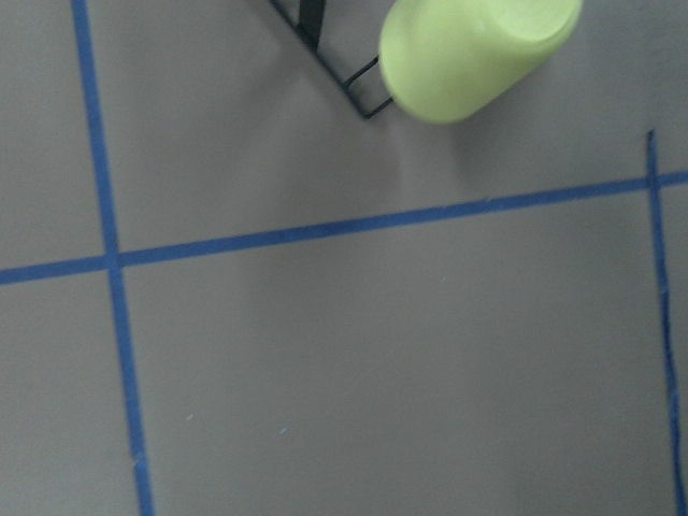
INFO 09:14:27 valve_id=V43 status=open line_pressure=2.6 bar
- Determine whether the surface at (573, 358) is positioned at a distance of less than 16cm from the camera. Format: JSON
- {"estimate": false}
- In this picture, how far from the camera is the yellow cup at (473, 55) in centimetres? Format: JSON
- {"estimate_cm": 24.1}
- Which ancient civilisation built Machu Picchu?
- The Inca
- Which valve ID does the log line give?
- The valve ID is V43.
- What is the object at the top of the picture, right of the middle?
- It is a yellow-green, rounded object shaped like a cup.
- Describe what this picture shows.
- A yellow-green, cup-shaped object and part of a black frame are seen above a plain grey surface marked with blue lines.
